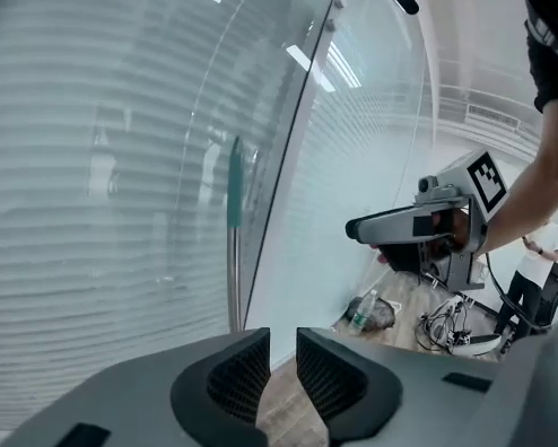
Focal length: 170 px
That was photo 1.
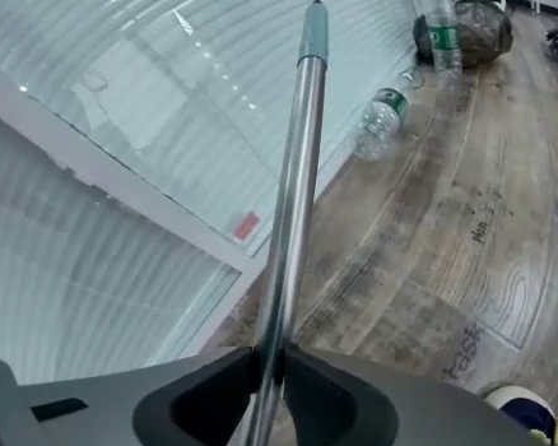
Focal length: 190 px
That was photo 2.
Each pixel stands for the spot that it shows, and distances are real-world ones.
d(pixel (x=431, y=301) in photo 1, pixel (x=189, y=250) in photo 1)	2.531 m
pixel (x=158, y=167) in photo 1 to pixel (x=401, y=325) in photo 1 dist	1.640 m
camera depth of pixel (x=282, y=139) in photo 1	0.285 m
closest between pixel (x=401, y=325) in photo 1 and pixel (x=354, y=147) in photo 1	pixel (x=354, y=147) in photo 1
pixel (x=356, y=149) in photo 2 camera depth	0.427 m
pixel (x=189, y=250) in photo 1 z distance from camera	0.235 m
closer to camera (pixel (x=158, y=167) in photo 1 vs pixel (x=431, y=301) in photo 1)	pixel (x=158, y=167) in photo 1
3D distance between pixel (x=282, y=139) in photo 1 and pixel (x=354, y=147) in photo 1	0.285 m
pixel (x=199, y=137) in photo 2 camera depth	0.243 m
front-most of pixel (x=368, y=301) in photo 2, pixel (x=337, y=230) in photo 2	pixel (x=368, y=301) in photo 2
